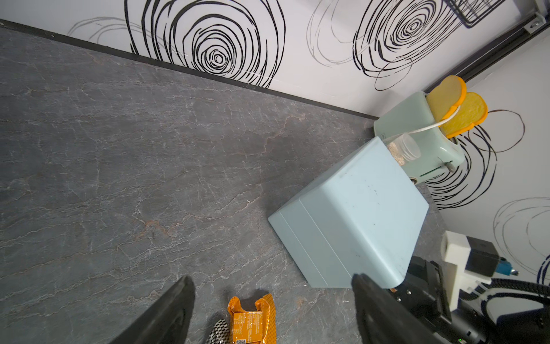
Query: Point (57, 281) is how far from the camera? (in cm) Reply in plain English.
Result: Point (57, 281) lies at roughly 20.5 centimetres from the camera.
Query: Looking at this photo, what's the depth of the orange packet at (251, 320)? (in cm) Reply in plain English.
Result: The orange packet at (251, 320) is at a depth of 25.6 centimetres.
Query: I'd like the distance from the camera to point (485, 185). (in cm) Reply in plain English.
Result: The z-distance from the camera to point (485, 185) is 61.1 centimetres.
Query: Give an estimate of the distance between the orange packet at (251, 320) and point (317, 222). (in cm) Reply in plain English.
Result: Point (317, 222) lies at a distance from the orange packet at (251, 320) of about 15.1 centimetres.
